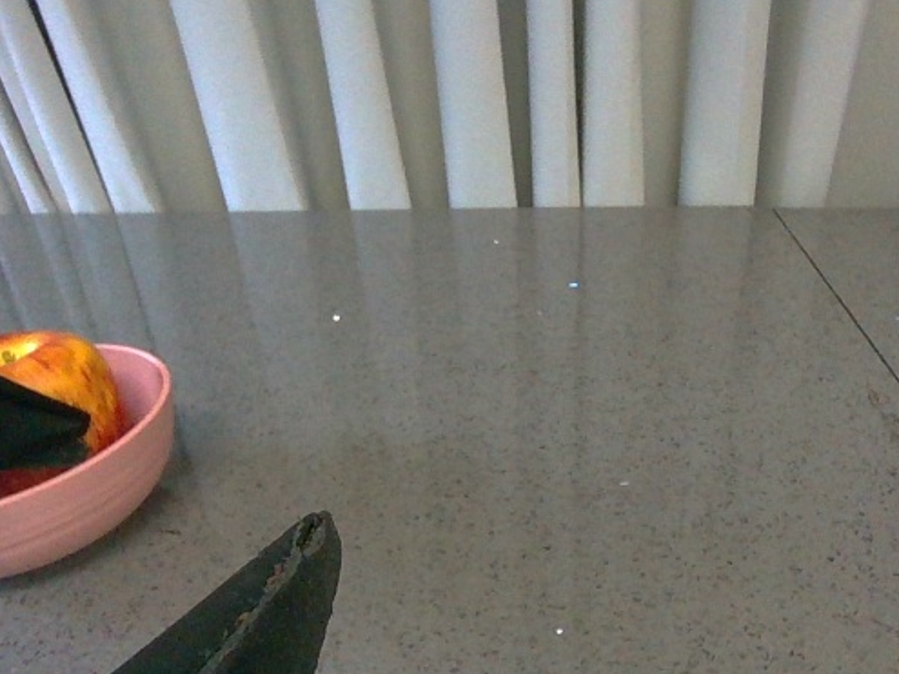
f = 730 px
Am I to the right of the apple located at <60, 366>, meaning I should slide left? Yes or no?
Yes.
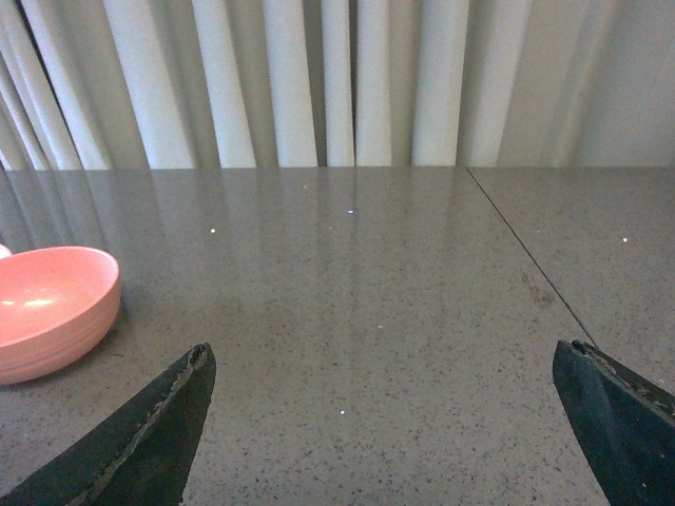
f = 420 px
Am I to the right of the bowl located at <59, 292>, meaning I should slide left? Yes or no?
Yes.
